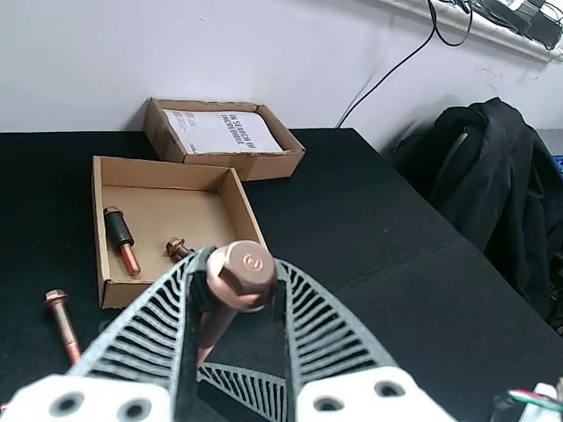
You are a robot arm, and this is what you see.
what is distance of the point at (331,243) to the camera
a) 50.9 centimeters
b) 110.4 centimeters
a) 50.9 centimeters
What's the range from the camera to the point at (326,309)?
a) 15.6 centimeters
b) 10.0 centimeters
b) 10.0 centimeters
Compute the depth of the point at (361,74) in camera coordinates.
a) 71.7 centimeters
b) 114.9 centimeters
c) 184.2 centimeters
a) 71.7 centimeters
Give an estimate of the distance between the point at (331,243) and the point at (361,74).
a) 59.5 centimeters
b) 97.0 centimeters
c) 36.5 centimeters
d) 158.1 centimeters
c) 36.5 centimeters
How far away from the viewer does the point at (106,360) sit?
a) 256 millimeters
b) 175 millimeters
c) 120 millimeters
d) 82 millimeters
d) 82 millimeters
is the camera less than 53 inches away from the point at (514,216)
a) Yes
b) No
a) Yes
